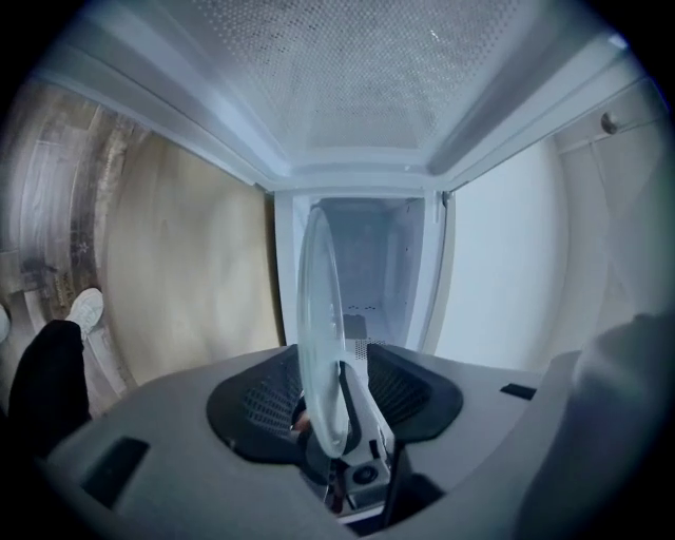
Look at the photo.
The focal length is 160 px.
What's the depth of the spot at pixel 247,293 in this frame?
18.0 cm
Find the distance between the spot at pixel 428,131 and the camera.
8.6 cm
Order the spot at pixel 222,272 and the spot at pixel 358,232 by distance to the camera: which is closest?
The spot at pixel 222,272
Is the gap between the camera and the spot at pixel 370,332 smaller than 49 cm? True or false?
True
